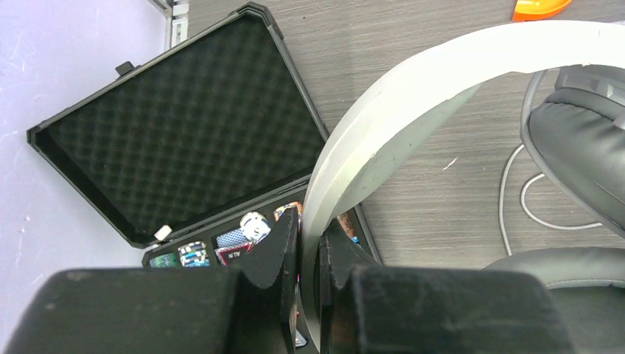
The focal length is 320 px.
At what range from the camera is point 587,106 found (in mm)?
115

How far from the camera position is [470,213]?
1.354 feet

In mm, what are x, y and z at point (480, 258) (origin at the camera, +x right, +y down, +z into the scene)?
(214, 101, 404)

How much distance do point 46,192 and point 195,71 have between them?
10.29 inches

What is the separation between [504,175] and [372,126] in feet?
1.256

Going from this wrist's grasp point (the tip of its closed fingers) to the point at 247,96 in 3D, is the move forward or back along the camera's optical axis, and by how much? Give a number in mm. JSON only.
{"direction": "forward", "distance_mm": 234}

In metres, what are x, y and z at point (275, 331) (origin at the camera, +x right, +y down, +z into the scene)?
(-0.008, 0.032, 0.067)

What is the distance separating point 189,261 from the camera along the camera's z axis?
1.436 feet

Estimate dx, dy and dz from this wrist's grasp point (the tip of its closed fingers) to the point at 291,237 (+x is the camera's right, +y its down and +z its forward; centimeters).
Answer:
(-0.5, 0.2, -4.2)

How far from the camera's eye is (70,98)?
0.446 meters

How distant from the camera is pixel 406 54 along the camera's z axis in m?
0.459

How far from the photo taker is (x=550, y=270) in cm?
16.5

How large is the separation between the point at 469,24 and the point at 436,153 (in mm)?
187

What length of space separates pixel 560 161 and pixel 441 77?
8.0 cm

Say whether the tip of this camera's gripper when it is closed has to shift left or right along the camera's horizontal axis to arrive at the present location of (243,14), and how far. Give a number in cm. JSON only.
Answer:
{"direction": "left", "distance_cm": 6.8}

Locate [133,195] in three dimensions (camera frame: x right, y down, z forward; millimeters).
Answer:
(-255, 24, 451)

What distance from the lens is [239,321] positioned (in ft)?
0.143

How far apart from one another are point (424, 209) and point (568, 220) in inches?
6.60

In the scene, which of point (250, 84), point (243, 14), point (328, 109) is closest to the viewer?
point (243, 14)

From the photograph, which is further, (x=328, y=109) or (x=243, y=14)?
(x=328, y=109)

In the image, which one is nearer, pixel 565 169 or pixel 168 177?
pixel 565 169

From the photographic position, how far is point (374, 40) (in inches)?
18.69

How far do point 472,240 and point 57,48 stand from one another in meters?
0.613

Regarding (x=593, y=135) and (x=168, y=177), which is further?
(x=168, y=177)

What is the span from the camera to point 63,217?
435mm

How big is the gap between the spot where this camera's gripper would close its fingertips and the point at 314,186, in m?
0.040

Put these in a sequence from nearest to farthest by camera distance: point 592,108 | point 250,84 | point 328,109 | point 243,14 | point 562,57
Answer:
point 562,57 → point 592,108 → point 243,14 → point 250,84 → point 328,109
